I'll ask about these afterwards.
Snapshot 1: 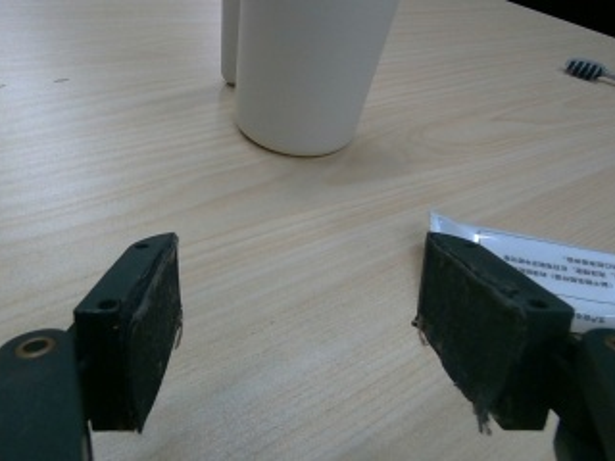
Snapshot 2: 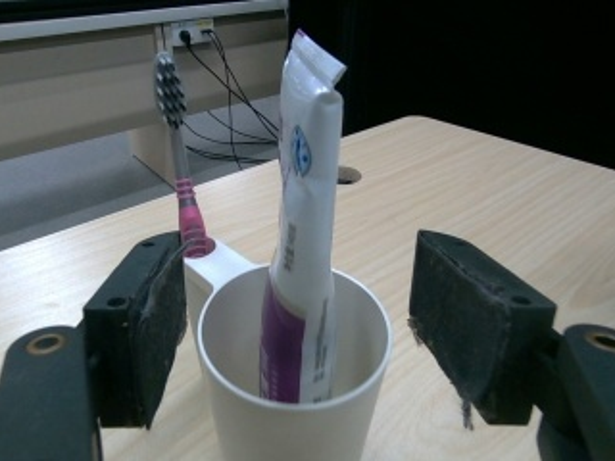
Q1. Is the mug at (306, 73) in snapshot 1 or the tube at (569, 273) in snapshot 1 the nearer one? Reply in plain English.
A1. Between the tube at (569, 273) in snapshot 1 and the mug at (306, 73) in snapshot 1, the nearer to the camera turns out to be the tube.

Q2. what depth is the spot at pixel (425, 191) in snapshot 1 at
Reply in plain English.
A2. The spot at pixel (425, 191) in snapshot 1 is at a depth of 220 millimeters.

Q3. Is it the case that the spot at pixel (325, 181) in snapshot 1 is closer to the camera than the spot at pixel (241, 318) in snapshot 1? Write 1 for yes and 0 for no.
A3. 0

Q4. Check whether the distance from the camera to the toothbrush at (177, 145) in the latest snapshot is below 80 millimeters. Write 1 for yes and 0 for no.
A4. 0

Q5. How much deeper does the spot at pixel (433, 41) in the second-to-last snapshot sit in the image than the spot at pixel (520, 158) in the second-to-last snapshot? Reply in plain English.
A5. The depth offset of the spot at pixel (433, 41) in the second-to-last snapshot relative to the spot at pixel (520, 158) in the second-to-last snapshot is 148 millimeters.

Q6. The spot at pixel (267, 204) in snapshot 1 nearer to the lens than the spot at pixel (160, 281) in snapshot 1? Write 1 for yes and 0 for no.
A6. 0

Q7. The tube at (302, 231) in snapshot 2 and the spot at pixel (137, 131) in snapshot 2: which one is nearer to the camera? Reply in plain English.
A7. Measured from the camera, the closer of the tube at (302, 231) in snapshot 2 and the spot at pixel (137, 131) in snapshot 2 is the tube at (302, 231) in snapshot 2.

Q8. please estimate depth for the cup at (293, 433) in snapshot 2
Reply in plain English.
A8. The distance from the camera to the cup at (293, 433) in snapshot 2 is 138 millimeters.

